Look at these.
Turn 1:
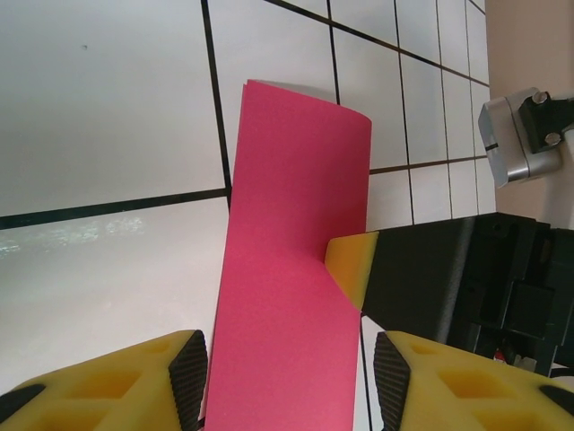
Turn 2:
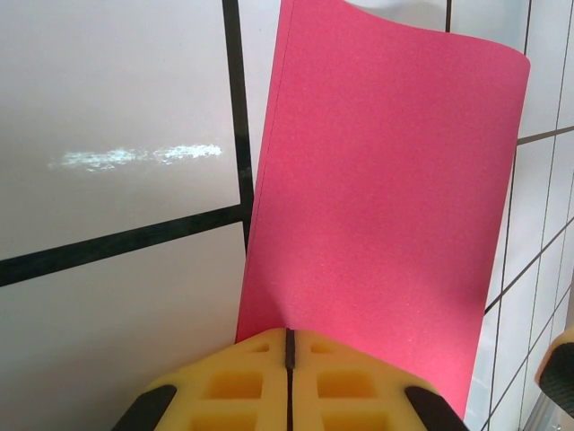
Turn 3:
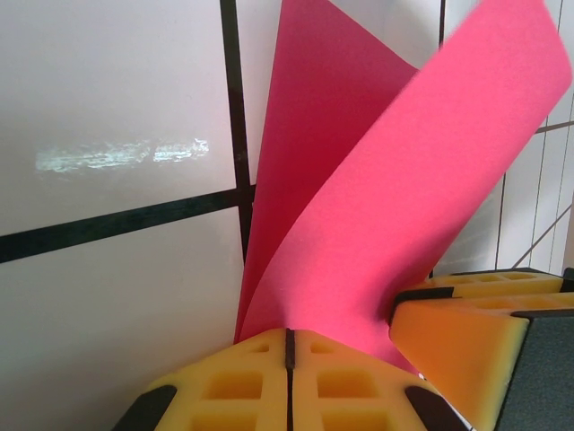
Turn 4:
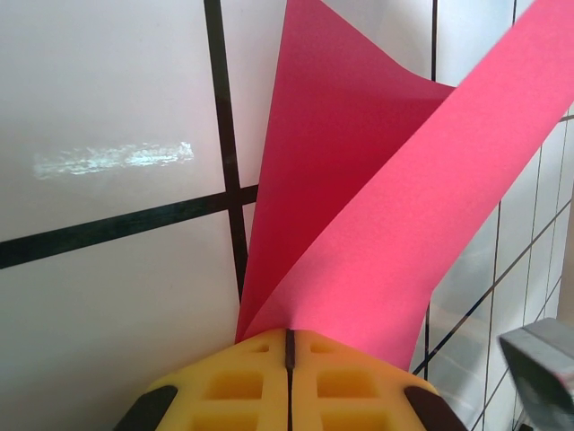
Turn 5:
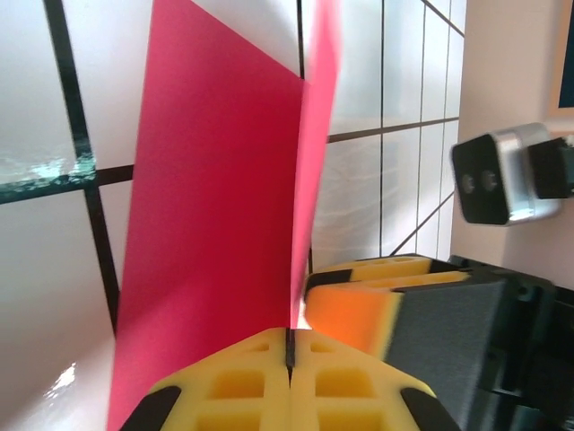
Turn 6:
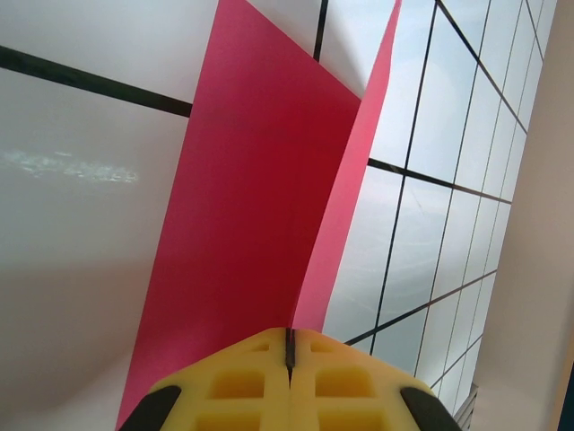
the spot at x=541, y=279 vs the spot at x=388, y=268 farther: The spot at x=541, y=279
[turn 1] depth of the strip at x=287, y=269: 19.0 cm
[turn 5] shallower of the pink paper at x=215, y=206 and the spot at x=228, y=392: The spot at x=228, y=392
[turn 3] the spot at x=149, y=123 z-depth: 6.3 cm
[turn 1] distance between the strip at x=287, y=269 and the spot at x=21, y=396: 13.6 cm
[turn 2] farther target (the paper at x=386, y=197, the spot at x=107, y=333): The paper at x=386, y=197
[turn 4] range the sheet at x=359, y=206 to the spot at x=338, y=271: 1.8 cm
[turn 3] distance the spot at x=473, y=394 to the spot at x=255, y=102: 9.8 cm
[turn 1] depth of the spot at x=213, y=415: 16.1 cm
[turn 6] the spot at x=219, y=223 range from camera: 11.3 cm
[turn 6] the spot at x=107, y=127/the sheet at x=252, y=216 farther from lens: The sheet at x=252, y=216
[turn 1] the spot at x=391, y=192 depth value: 29.0 cm
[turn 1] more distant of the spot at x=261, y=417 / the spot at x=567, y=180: The spot at x=261, y=417
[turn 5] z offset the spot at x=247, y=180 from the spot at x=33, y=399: 5.1 cm
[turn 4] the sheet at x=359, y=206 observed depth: 9.4 cm
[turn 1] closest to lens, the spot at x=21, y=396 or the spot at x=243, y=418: The spot at x=21, y=396
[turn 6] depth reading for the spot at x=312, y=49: 13.1 cm
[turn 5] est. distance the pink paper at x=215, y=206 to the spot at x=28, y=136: 5.7 cm
